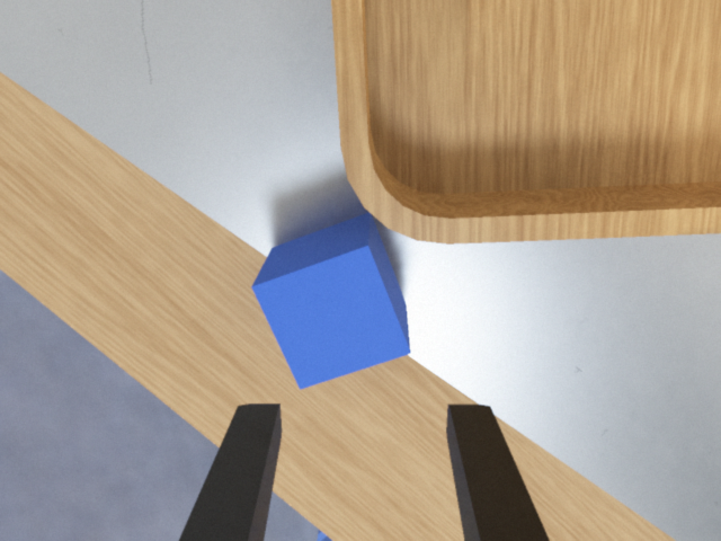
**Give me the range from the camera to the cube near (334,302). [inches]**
approx. 7.7 in

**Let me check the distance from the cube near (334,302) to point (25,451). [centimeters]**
approx. 44.1 cm

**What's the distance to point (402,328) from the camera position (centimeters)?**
approx. 20.0 cm

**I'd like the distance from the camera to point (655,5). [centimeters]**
approx. 19.5 cm

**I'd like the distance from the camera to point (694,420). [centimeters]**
approx. 24.8 cm

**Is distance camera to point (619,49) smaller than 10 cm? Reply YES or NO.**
NO

